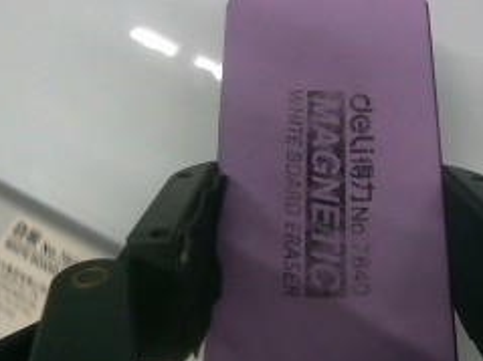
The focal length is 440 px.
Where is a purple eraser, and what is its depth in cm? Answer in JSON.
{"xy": [332, 341], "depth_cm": 7.9}
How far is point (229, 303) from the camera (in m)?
0.083
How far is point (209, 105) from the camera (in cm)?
14.7
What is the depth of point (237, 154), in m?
0.091
